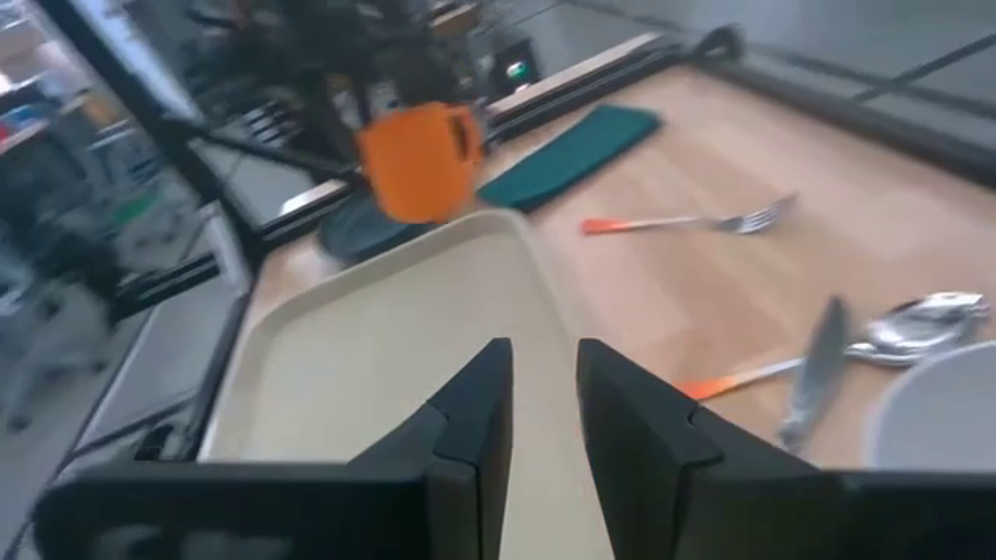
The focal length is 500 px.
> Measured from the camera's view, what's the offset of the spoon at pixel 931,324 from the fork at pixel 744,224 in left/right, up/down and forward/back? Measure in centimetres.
right: 3 cm, then down: 7 cm, then back: 16 cm
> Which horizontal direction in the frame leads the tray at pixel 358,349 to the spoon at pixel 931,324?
right
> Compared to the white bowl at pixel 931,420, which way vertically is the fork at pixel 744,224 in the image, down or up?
up
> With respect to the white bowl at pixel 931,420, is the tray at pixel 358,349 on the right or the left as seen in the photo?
left
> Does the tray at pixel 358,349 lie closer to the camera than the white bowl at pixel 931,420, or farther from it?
farther
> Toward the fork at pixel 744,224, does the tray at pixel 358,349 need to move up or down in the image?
up
